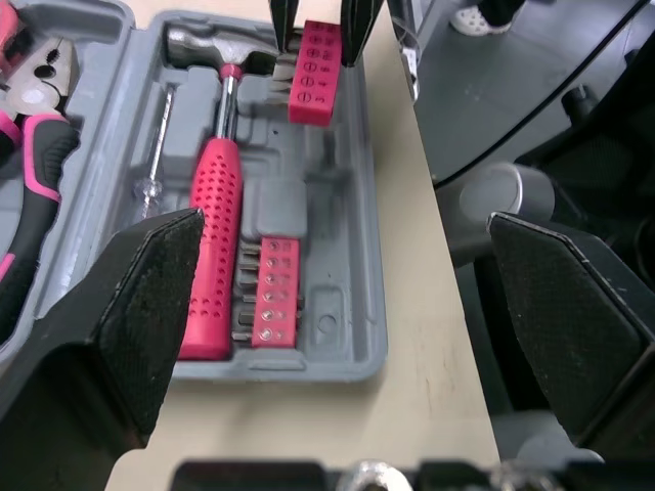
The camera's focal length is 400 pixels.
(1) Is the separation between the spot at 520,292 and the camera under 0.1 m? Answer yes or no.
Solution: yes
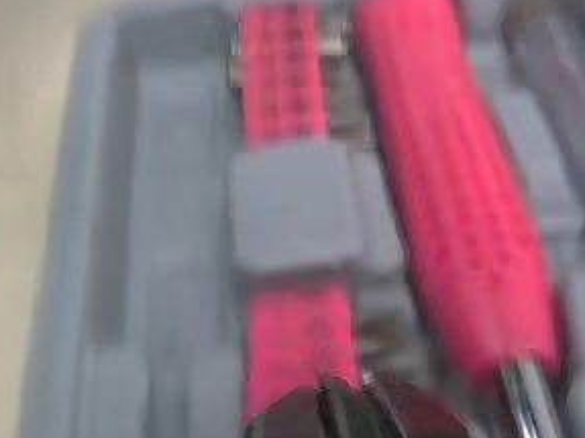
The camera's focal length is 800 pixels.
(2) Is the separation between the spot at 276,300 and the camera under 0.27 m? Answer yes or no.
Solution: yes
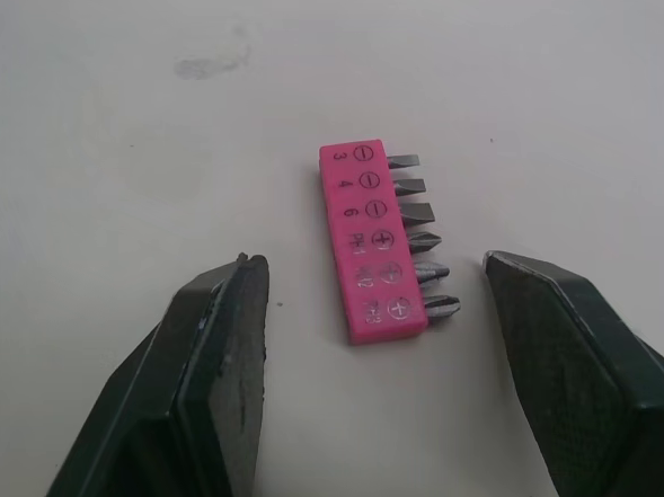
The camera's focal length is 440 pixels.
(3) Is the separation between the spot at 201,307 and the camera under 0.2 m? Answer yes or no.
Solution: yes
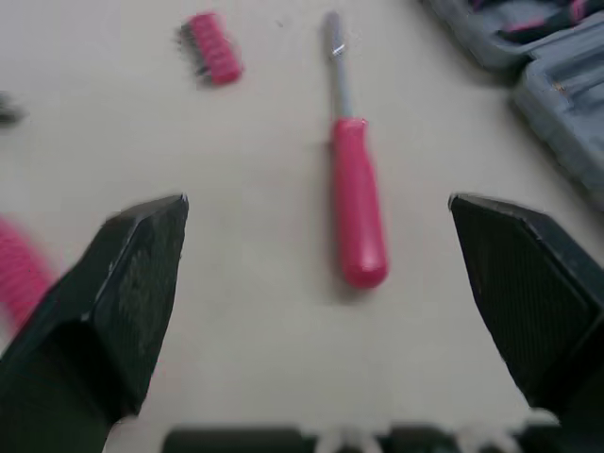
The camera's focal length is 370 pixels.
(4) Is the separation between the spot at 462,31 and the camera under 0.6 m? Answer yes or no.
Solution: yes
